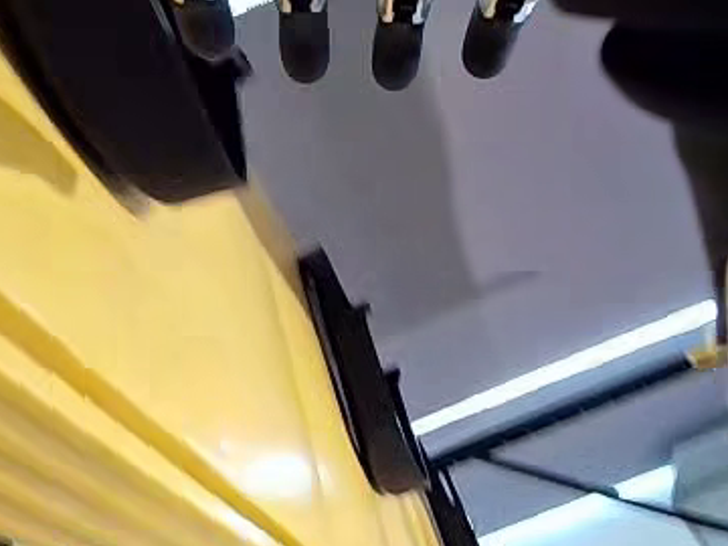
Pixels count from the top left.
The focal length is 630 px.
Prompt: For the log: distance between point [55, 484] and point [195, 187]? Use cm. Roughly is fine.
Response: 11 cm

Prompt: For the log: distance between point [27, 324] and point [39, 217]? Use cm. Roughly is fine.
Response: 3 cm

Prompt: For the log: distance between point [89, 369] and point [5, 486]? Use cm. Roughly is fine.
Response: 3 cm

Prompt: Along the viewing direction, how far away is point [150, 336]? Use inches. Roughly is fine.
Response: 7 in

